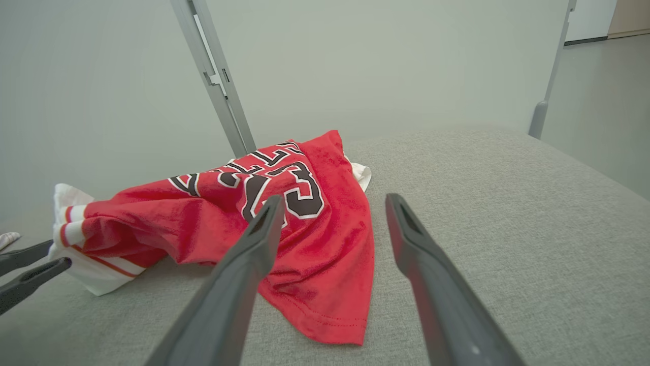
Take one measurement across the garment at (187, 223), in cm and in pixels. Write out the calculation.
Physical span ≈ 26.0 cm
Endpoints: (55, 212), (373, 240)
Span in pixels = sqrt((373 - 55)^2 + (240 - 212)^2) = 319 px
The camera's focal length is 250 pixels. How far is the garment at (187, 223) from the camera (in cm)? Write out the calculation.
Distance = focal length * physical span / span in pixels = 250 * 26.0 / 319 = 20.4 cm
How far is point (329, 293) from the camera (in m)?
0.186
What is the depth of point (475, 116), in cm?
78.0
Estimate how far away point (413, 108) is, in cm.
75.3
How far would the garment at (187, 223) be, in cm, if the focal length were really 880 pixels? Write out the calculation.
Distance = focal length * physical span / span in pixels = 880 * 26.0 / 319 = 71.7 cm
